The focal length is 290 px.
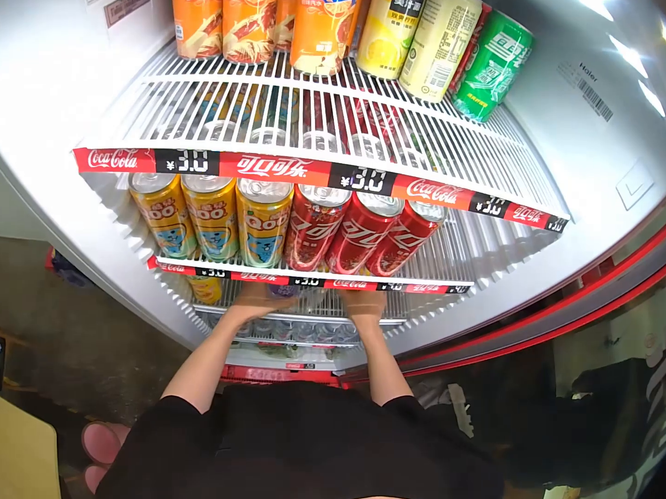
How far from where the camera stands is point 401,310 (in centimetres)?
66.3

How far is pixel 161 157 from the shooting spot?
16.6cm

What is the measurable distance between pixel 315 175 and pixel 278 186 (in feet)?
0.24

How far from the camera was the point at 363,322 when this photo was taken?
0.56m

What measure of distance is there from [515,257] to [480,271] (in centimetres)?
7.6

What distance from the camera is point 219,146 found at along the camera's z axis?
16.5cm

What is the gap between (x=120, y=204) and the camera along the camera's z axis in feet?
0.75

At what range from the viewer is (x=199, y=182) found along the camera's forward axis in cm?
24.2

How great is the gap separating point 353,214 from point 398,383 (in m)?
0.38

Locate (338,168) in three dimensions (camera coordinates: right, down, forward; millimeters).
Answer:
(5, -56, 195)

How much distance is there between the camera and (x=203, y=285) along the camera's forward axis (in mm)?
477

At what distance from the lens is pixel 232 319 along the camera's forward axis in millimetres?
486

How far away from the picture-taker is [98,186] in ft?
0.61

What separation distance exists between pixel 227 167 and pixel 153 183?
11.2 centimetres

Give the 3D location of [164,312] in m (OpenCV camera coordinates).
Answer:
(-0.289, 0.113, 0.425)

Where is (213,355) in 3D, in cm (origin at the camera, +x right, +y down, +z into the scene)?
(-19.3, 17.9, 41.9)

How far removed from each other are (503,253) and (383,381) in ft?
1.04

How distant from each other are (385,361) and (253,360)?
2.518 ft
